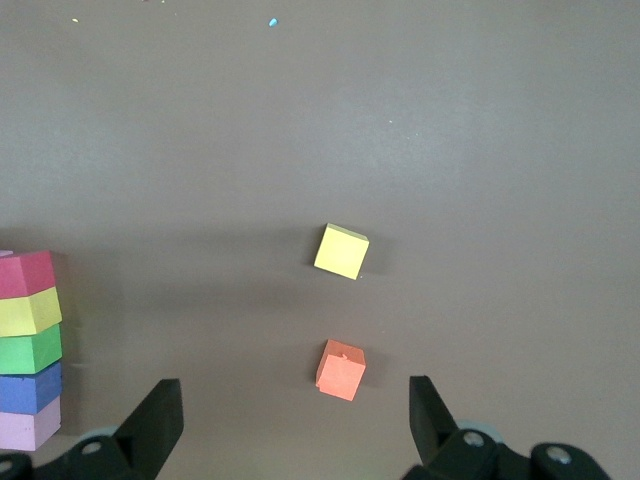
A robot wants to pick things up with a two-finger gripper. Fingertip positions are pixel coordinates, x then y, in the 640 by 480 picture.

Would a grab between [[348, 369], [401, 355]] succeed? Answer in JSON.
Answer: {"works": false, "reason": "finger_hits_object"}

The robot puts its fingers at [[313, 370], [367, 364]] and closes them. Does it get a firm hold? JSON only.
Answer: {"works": true}

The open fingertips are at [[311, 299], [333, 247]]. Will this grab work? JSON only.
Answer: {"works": false, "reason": "finger_hits_object"}

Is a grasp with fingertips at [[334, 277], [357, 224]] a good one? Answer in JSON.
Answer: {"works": true}

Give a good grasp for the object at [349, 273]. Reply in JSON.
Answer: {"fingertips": [[314, 239], [367, 257]]}

